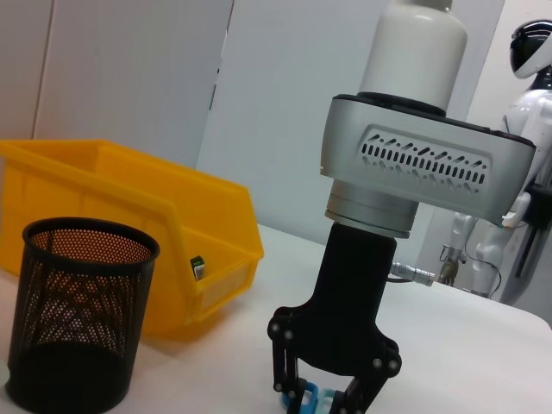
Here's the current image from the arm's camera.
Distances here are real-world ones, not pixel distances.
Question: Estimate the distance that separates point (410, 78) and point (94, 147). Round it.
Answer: 0.39 m

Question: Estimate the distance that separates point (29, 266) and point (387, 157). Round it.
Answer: 0.22 m

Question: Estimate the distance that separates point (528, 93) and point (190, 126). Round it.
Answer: 1.56 m

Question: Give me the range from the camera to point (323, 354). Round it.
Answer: 0.33 m

